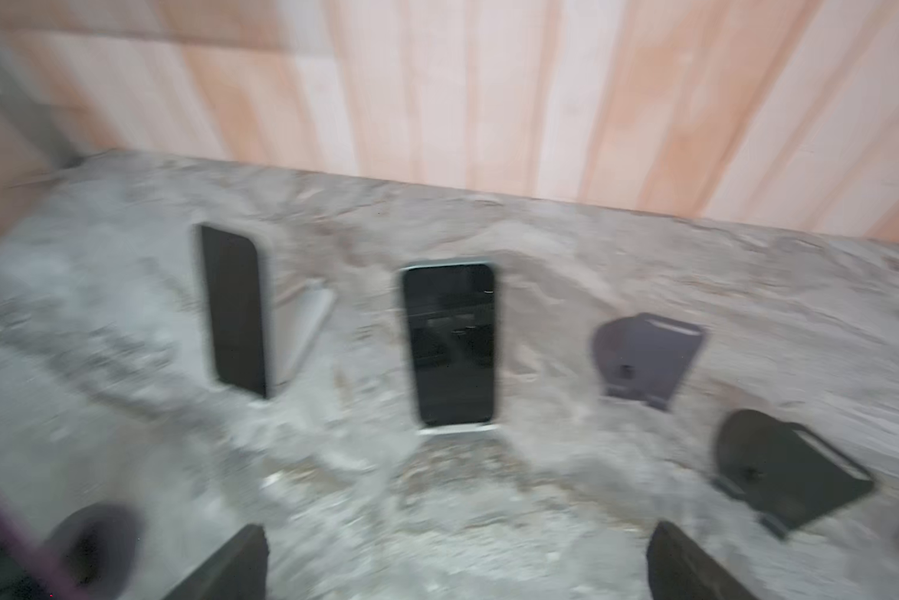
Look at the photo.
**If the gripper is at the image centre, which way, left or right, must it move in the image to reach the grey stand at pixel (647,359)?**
Right.

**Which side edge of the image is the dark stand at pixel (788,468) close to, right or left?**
Right.

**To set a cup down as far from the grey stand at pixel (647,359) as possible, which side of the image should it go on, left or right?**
Left.

